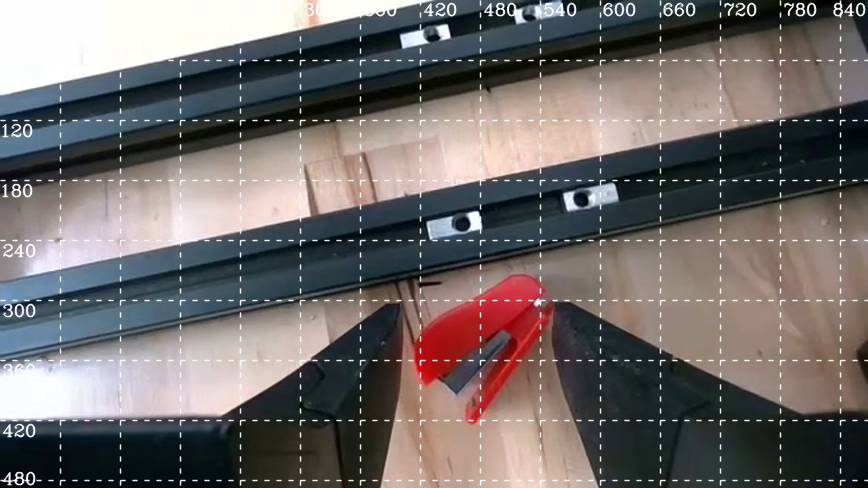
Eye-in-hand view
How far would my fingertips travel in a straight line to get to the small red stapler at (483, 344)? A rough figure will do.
Approximately 9 mm.
